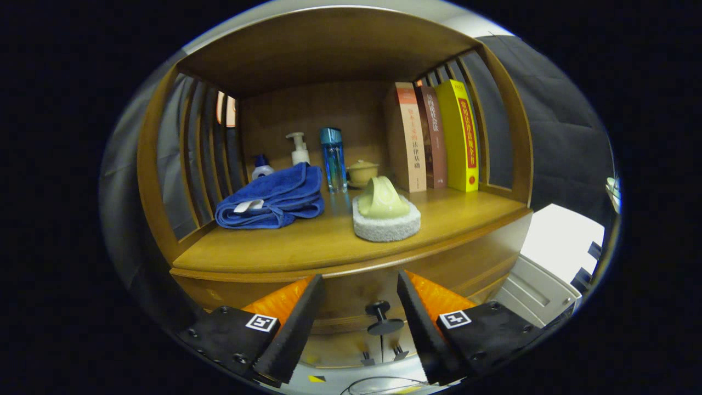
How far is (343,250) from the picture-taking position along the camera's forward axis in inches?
6.62

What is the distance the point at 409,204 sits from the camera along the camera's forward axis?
0.683ft

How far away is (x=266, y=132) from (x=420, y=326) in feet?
1.738

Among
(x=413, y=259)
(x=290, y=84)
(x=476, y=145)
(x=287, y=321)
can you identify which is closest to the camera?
(x=287, y=321)

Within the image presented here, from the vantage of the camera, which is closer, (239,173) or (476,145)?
(476,145)

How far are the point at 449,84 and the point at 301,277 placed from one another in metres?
0.436

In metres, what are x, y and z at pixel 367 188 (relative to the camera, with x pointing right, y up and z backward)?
(0.016, 0.026, -0.245)

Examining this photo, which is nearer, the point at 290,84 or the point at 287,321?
the point at 287,321

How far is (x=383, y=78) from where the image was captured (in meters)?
0.403

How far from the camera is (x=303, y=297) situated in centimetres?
10.1

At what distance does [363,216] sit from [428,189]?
230 mm

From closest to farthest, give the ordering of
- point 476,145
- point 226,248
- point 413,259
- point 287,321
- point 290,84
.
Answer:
point 287,321, point 413,259, point 226,248, point 476,145, point 290,84

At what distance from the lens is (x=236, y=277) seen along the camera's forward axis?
5.38 inches

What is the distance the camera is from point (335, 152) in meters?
0.406

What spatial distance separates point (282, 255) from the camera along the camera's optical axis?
168 mm

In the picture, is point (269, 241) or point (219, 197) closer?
point (269, 241)

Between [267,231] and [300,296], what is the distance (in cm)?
15.5

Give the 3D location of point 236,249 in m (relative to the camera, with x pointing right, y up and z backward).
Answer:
(-0.149, -0.064, -0.181)

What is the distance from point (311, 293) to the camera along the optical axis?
10.8 centimetres

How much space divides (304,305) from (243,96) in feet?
1.879

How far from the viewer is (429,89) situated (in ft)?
0.961

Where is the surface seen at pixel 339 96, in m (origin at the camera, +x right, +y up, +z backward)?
(-0.045, 0.345, -0.414)

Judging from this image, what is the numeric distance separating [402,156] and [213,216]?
41.1cm
